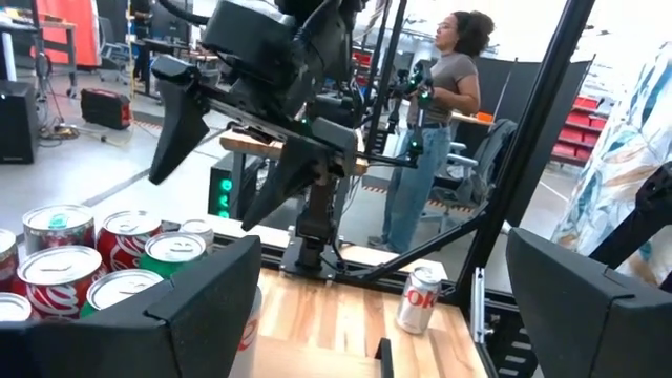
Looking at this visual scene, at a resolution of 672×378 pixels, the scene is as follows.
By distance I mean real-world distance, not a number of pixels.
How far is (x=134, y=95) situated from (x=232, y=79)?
6.044 metres

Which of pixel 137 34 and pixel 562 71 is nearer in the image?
pixel 562 71

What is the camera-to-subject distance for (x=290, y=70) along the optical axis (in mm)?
252

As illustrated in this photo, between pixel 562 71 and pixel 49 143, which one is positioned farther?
pixel 49 143

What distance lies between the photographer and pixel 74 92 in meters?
4.621

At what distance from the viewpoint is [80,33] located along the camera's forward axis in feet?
15.652

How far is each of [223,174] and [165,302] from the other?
2309 mm

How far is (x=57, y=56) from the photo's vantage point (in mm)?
4701

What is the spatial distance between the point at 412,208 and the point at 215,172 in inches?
51.09

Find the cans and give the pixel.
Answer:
[116, 257]

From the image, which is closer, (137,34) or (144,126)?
(144,126)

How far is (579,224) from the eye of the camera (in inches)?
92.96

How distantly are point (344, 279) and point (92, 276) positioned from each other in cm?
55.7

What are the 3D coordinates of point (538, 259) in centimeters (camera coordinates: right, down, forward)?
(5.1, 1.7, 8.6)

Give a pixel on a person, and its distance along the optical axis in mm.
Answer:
[431, 125], 1927 mm

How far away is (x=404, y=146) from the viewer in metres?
2.021

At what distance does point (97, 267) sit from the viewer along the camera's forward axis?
286mm

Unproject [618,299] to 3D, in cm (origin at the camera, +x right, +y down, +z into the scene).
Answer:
(5.4, 2.1, 6.4)

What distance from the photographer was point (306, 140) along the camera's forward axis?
0.249m
